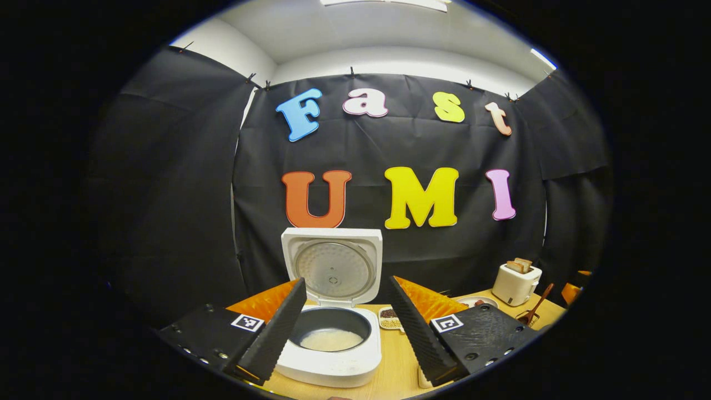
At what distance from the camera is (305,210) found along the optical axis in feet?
2.324

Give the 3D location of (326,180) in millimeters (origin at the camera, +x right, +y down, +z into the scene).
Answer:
(-113, -105, 708)

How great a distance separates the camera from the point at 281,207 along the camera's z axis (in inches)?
28.13

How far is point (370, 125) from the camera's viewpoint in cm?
69.5

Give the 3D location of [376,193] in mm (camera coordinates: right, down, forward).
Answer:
(87, -47, 692)

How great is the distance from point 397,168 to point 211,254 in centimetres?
89.5

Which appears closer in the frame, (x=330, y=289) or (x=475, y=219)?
(x=330, y=289)

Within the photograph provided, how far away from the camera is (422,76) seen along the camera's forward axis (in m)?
0.682

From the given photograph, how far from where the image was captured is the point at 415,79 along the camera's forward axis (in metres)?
0.671

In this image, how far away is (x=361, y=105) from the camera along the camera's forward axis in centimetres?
70.7

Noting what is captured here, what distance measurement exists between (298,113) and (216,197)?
0.584 m

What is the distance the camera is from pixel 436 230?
67.2 cm

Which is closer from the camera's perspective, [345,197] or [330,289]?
[330,289]

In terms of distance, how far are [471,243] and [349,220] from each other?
0.557m

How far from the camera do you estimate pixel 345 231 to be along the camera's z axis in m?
0.338

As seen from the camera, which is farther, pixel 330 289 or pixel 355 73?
pixel 355 73

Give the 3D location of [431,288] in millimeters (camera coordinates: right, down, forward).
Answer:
(346, 431, 661)

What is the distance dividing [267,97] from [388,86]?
65.4cm

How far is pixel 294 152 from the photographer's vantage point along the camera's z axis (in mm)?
722

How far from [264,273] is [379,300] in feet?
1.783

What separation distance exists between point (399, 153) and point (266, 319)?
2.374ft
